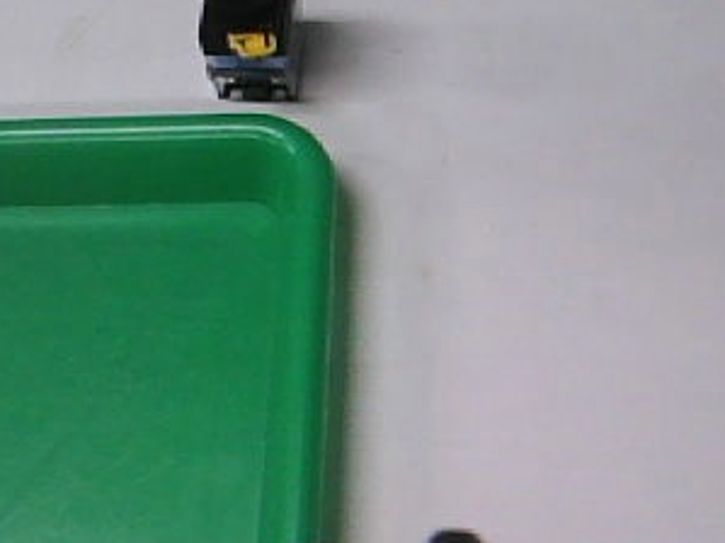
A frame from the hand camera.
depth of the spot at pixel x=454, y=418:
36.7 centimeters
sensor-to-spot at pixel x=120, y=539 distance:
36.0 centimeters
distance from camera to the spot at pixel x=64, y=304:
40.1 centimeters
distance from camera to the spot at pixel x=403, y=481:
35.8 centimeters
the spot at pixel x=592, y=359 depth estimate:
37.3 centimeters
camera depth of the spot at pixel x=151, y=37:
45.3 centimeters
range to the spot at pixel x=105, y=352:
39.1 centimeters
